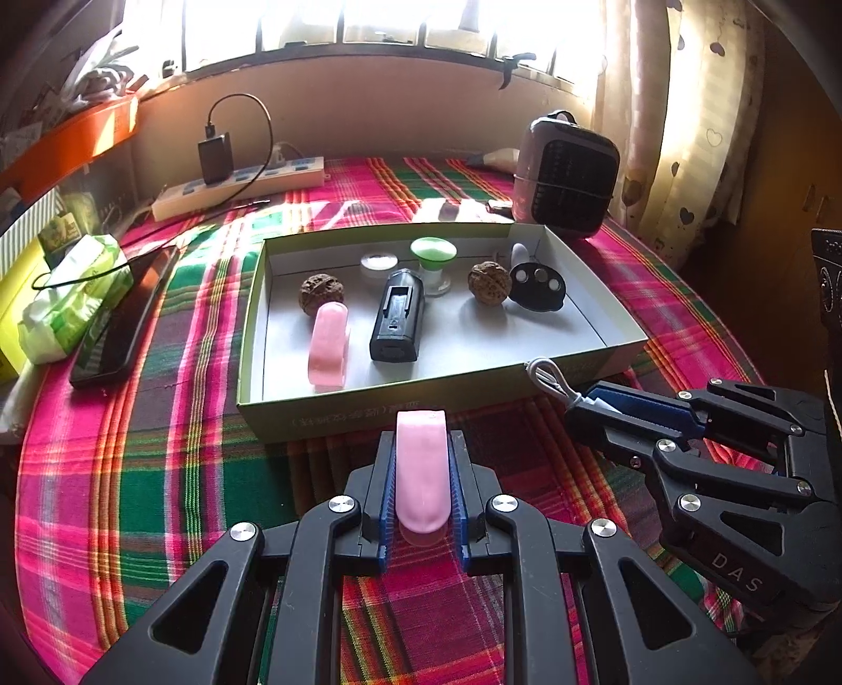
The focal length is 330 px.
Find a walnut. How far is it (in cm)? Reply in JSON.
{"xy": [489, 281], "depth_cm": 21.5}
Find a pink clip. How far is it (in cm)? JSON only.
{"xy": [422, 469], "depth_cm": 10.1}
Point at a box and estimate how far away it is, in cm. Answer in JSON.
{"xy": [474, 348], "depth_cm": 20.3}
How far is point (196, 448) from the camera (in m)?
0.139
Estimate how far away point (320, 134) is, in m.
0.440
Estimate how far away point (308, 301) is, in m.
0.192
